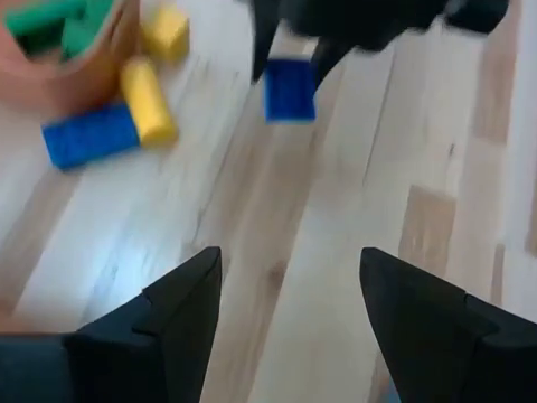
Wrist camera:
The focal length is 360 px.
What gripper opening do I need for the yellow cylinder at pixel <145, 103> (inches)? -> 1.1 inches
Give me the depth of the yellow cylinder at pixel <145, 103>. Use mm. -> 277 millimetres
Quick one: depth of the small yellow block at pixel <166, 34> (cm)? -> 29.0 centimetres
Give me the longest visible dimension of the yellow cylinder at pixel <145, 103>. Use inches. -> 2.8 inches
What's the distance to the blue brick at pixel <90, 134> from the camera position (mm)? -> 269 millimetres
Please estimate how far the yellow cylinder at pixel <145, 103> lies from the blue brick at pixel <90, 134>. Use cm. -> 4.8 centimetres
